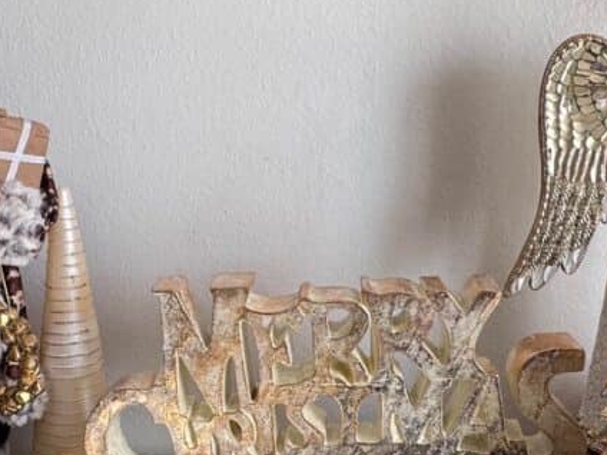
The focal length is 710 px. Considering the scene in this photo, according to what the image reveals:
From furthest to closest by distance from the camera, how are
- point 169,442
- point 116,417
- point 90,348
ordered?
point 169,442 → point 90,348 → point 116,417

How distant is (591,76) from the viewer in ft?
2.29

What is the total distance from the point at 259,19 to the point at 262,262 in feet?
0.98

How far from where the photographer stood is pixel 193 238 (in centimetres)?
89

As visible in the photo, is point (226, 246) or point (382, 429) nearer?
point (382, 429)

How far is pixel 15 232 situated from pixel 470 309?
1.47 ft

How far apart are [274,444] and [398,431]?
0.12 meters

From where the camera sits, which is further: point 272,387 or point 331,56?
point 331,56

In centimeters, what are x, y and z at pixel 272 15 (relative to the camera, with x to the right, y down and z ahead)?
(-4, -25, 83)

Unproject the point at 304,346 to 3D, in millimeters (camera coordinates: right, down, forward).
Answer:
(3, 151, 907)

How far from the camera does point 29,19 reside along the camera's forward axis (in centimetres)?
84

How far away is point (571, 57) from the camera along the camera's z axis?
695 mm

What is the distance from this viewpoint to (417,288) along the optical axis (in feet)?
2.28

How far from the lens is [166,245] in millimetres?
892

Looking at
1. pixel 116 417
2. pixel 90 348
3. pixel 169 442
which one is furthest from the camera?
pixel 169 442

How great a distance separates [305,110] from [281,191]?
0.10 meters

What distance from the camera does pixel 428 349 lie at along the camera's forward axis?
0.70m

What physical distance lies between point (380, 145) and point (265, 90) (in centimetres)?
15

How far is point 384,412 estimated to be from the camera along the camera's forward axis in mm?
703

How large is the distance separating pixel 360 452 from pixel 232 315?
186 mm

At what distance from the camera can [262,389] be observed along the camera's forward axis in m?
0.70

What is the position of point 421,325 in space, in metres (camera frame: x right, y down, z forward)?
(0.12, 0.10, 0.70)

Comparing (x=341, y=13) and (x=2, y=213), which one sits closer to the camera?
(x=2, y=213)
